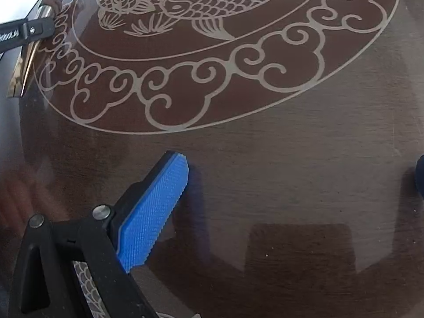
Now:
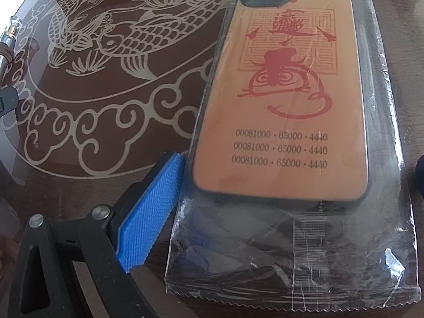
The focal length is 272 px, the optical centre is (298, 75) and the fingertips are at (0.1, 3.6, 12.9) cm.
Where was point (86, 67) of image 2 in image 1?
[149, 28]
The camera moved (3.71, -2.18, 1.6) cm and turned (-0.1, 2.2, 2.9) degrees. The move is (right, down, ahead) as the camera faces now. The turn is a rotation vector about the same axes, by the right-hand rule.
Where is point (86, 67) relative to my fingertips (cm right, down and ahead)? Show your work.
In image 1: (149, 28)
Lens distortion: too large to triangulate
Estimated depth ≈ 14.8 cm
Right of the camera ≈ -15.0 cm
Down from the camera ≈ -0.6 cm
Offset = (right, down, depth) - fingertips = (-15.0, -0.6, 14.8) - (0.1, 3.6, 12.9) = (-15.1, -4.2, 1.9) cm
Between the fingers? no
